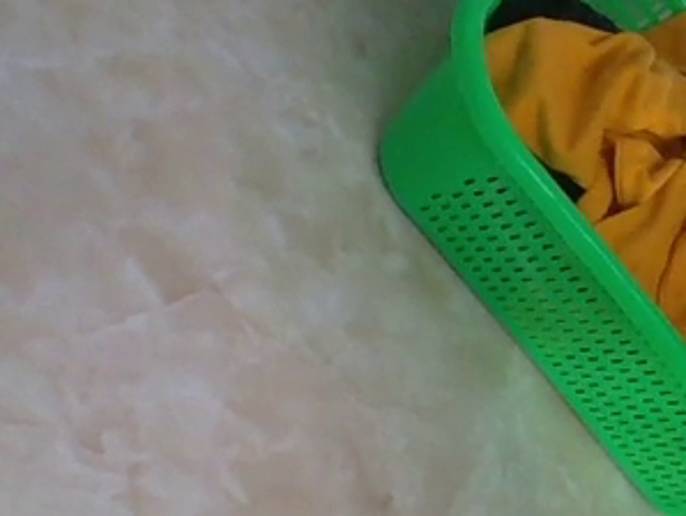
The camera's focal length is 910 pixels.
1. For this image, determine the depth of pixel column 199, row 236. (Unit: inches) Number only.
16.1
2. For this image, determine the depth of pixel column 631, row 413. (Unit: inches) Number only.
20.0
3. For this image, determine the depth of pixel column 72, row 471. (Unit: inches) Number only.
12.8
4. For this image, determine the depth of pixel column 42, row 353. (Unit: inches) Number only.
13.2
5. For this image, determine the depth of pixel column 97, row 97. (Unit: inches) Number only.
15.6
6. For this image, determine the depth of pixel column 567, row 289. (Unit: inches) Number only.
18.4
